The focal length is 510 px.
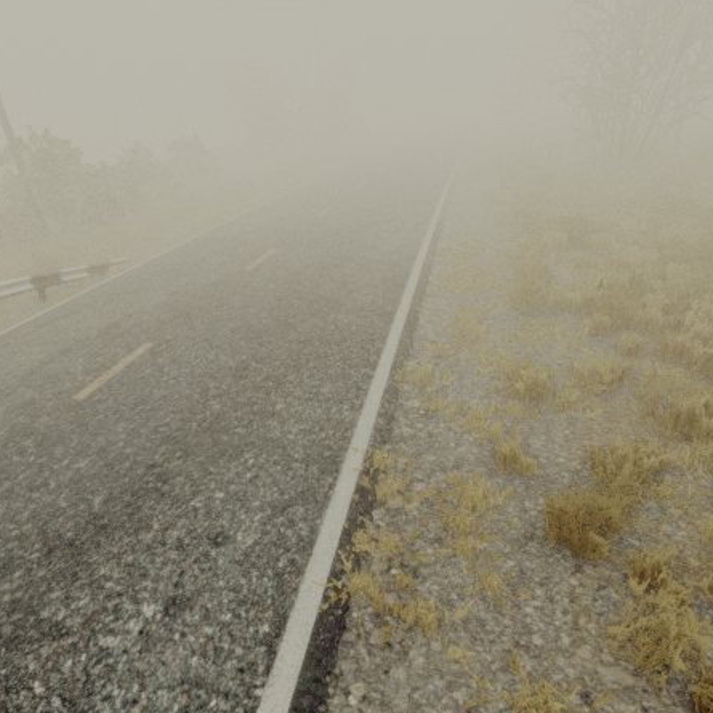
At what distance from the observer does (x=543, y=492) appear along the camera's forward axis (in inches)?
181

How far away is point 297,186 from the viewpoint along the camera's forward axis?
2559cm

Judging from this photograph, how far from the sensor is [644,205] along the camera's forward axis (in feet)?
48.7

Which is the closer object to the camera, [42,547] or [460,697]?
[460,697]

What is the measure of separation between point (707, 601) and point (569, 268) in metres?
7.92

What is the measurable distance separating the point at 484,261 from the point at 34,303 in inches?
396

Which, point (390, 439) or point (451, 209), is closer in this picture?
point (390, 439)

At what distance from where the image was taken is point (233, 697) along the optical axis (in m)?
2.77

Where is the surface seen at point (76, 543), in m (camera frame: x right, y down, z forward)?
(-2.26, 1.51, 3.81)

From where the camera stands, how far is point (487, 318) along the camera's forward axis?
27.4ft

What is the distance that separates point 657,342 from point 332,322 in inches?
175

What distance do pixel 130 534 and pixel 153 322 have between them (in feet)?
17.2

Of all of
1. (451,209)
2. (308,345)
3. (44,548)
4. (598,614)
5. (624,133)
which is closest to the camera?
(598,614)

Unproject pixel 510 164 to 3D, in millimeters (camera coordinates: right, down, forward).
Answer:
(6964, -8836, 25551)

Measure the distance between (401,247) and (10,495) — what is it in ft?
32.1

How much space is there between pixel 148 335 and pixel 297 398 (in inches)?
134

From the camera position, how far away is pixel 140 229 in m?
17.4

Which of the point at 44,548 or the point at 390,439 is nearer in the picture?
the point at 44,548

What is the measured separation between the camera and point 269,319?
27.2ft

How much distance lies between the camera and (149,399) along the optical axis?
595 cm

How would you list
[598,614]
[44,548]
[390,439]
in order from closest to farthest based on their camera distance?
[598,614] < [44,548] < [390,439]

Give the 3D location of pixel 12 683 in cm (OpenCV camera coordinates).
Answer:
(-209, 199, 277)

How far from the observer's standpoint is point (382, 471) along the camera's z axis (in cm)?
489
